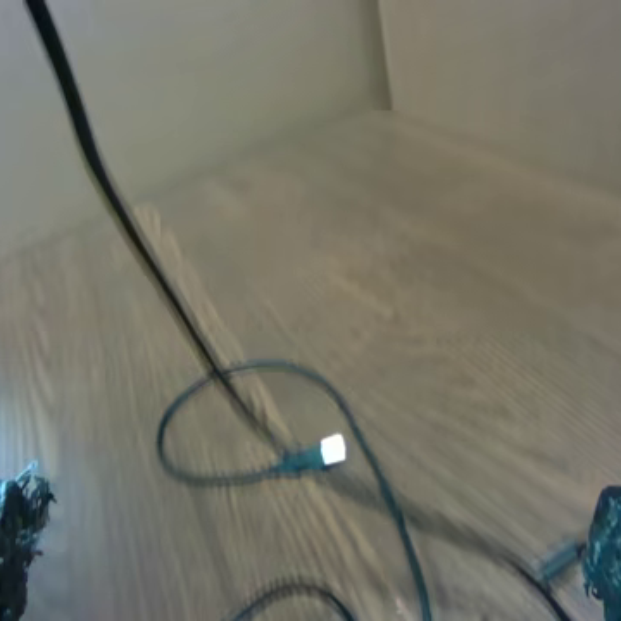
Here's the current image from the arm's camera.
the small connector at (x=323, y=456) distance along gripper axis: 21.8cm
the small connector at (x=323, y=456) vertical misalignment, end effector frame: down: 16.7cm
